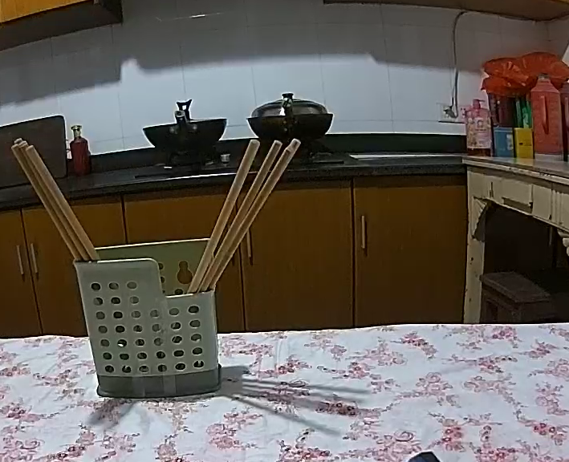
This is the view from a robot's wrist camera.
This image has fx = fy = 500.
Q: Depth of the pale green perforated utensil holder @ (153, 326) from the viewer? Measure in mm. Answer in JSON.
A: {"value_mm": 446}
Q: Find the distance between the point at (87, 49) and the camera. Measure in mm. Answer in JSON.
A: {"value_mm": 2026}
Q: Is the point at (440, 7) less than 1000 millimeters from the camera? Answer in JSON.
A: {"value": false}
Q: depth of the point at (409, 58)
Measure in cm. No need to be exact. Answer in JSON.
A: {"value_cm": 210}
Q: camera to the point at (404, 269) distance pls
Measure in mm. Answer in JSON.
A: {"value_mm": 1670}
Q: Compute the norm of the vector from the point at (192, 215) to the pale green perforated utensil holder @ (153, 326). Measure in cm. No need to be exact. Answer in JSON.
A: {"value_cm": 118}
